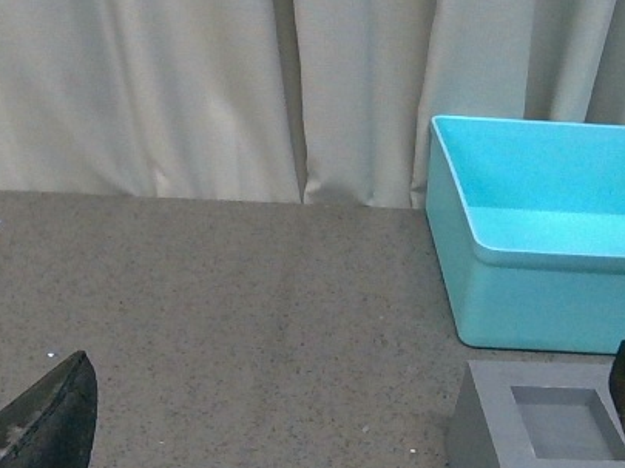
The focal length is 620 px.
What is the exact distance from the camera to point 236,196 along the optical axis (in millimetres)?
679

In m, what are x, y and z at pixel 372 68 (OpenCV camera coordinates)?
(0.058, -0.160, 0.605)

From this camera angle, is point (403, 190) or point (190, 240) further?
point (403, 190)

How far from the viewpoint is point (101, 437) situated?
0.40 m

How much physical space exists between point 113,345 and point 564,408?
1.066 feet

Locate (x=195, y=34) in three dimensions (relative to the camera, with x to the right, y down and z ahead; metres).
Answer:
(-0.113, -0.190, 0.590)

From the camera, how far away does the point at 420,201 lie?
2.240ft

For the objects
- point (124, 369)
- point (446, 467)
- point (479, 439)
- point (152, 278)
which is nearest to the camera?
point (479, 439)

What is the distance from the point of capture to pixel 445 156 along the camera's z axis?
1.823ft

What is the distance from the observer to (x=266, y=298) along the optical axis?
537mm

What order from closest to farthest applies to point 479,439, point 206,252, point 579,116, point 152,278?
point 479,439 → point 152,278 → point 206,252 → point 579,116

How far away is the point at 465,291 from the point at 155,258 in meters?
0.29

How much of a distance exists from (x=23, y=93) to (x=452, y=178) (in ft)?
1.39

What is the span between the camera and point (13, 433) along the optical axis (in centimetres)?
7.4

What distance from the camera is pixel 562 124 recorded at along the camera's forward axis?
0.64 m

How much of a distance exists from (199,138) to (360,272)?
0.736ft

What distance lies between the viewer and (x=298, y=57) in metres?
0.59

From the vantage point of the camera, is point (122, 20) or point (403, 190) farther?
point (403, 190)

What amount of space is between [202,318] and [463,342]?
21.4 cm

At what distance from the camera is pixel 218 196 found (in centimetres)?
68.0

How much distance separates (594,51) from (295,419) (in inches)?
17.47

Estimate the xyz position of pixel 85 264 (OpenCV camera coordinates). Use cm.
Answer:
(-21.1, 2.9, 56.5)

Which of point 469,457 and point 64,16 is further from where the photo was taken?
point 64,16
